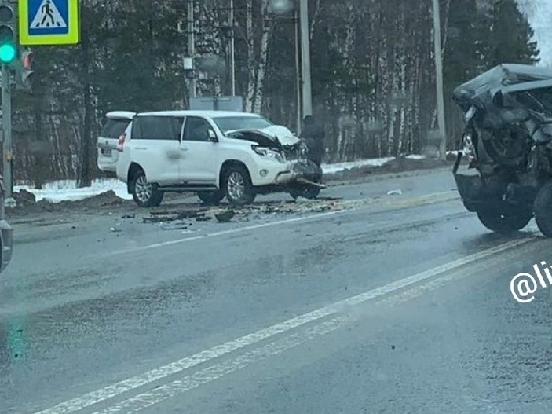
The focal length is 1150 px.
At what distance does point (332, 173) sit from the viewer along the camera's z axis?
1457 inches

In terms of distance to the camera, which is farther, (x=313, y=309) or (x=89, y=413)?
(x=313, y=309)

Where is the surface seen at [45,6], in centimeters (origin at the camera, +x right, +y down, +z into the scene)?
(-441, -383, 2222)

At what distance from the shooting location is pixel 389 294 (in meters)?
10.3

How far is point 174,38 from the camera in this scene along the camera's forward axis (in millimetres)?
45822

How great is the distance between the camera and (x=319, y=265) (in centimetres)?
1238

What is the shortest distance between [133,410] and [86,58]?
34180mm

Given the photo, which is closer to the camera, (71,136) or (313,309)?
(313,309)

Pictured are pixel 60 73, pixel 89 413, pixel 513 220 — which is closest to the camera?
pixel 89 413

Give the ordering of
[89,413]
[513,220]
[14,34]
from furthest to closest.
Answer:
[14,34] → [513,220] → [89,413]

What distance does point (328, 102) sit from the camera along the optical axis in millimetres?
53646

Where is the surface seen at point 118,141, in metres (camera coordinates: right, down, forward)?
(-3.22, -1.34, 23.87)

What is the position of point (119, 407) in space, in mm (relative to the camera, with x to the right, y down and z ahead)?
(-873, 1121, 6558)

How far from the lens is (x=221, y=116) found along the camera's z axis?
22.4 meters

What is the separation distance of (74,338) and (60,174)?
33.9 meters

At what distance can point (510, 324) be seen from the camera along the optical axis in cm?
885

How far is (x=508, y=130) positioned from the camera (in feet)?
45.9

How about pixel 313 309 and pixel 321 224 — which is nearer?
pixel 313 309

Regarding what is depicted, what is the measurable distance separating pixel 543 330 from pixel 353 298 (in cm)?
206

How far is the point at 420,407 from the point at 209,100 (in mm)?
28915

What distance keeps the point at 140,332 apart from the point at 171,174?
44.1 feet

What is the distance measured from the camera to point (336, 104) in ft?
179

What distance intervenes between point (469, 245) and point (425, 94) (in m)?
49.1
